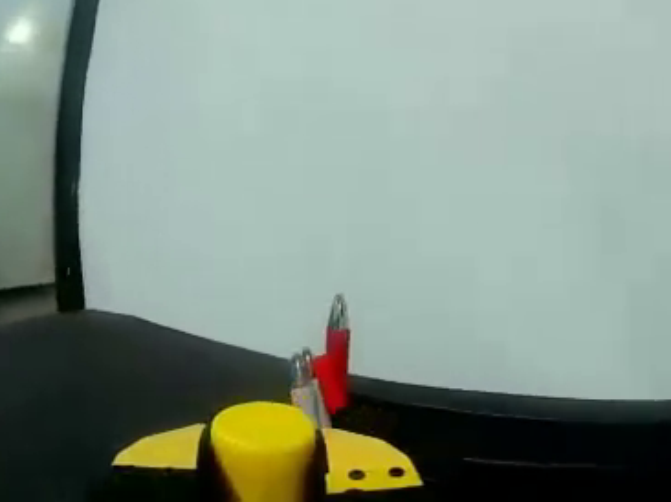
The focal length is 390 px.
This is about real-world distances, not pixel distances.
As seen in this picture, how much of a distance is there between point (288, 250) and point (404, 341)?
0.18m

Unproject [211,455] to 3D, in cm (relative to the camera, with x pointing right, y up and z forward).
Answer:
(-3.1, -5.5, 9.0)

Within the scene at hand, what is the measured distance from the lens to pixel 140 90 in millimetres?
584

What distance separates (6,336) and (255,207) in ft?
1.54

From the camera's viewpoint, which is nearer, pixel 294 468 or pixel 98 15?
pixel 294 468

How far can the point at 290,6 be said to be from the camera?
456 mm

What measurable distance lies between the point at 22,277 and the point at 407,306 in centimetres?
73.3

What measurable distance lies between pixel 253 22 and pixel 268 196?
26.0 cm

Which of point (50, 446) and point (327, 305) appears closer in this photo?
point (50, 446)

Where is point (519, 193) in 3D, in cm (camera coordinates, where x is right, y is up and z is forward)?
(19.6, 5.9, 37.4)

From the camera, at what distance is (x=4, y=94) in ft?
1.71

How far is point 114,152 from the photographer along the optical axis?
2.042 ft

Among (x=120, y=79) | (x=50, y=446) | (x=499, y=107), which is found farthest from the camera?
(x=120, y=79)

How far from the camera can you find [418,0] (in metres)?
0.39

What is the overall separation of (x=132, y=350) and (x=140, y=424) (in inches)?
8.33

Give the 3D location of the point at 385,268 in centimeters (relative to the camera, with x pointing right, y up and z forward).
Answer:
(5.8, -2.0, 43.9)

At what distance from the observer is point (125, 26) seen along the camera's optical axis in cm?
59.7

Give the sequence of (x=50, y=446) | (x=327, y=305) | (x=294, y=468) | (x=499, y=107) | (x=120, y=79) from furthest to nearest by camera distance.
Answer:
(x=120, y=79), (x=327, y=305), (x=499, y=107), (x=50, y=446), (x=294, y=468)

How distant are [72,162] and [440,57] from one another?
0.72 metres

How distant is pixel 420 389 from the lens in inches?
16.44

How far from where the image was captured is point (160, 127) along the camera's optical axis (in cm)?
56.7

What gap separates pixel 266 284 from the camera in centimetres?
50.5

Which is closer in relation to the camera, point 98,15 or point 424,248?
point 424,248
